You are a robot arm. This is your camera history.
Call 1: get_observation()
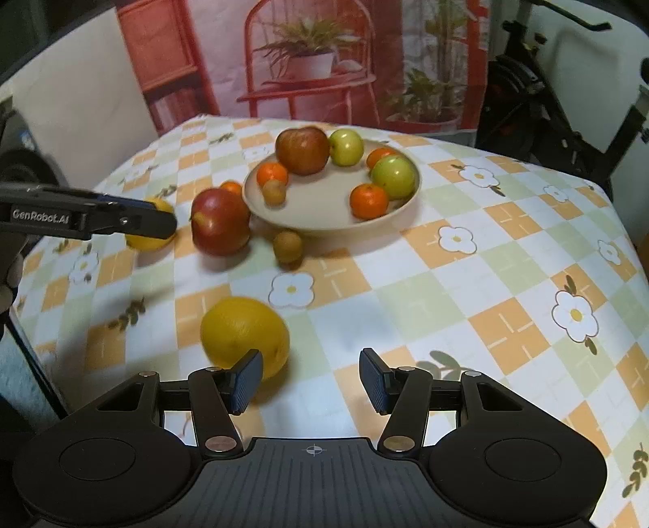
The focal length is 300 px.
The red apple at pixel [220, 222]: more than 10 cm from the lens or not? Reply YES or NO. YES
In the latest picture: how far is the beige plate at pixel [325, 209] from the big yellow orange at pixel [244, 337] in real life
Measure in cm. 19.7 cm
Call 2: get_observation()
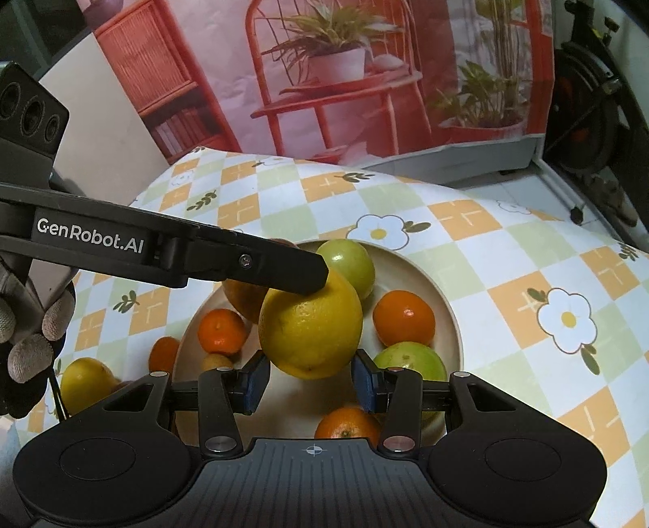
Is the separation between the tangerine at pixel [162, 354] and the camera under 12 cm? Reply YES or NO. NO
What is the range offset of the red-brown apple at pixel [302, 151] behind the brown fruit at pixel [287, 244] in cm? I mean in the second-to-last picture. 6.4 cm
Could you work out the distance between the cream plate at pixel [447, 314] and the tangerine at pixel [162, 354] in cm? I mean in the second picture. 20.7 cm
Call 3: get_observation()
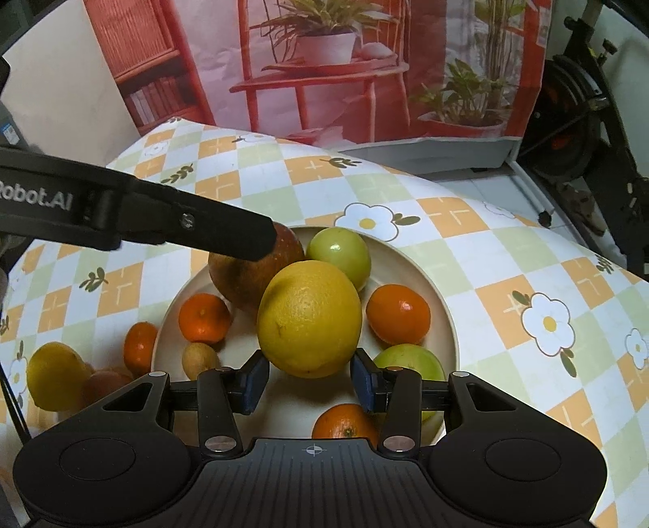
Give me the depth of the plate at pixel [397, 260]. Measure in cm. 20.6 cm
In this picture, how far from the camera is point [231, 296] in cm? 18.6 cm
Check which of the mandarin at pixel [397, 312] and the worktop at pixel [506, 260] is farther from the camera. the worktop
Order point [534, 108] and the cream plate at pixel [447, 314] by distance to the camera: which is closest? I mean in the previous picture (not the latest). the cream plate at pixel [447, 314]
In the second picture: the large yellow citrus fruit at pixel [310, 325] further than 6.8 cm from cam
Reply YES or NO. YES
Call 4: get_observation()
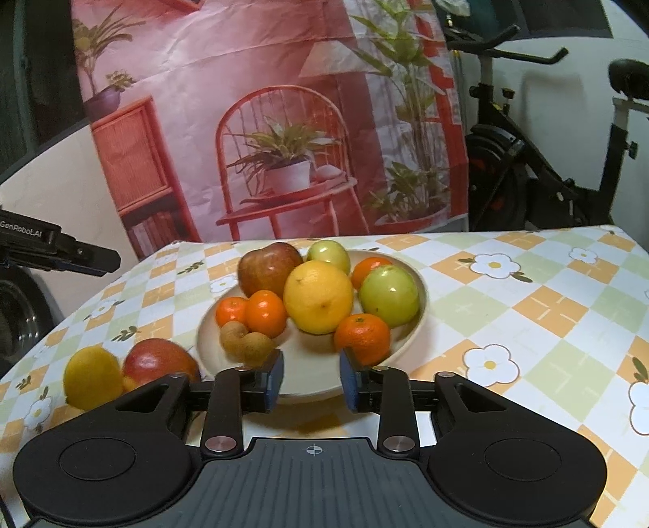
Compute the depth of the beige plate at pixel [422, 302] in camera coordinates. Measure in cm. 21.3 cm
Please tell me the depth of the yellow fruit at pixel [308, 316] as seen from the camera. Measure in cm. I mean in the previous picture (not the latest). 12.2 cm
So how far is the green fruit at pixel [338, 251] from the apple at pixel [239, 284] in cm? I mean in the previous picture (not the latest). 6.4 cm
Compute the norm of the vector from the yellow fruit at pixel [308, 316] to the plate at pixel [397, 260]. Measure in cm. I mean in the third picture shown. 10.9 cm
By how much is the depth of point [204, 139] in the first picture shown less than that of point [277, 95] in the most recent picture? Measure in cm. 24.8 cm
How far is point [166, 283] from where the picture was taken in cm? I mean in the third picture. 25.3 cm
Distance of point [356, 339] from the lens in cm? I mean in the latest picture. 19.1 cm
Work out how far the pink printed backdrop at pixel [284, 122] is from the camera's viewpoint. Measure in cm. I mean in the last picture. 80.2 cm
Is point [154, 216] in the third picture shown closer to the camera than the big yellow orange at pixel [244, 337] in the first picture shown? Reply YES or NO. YES
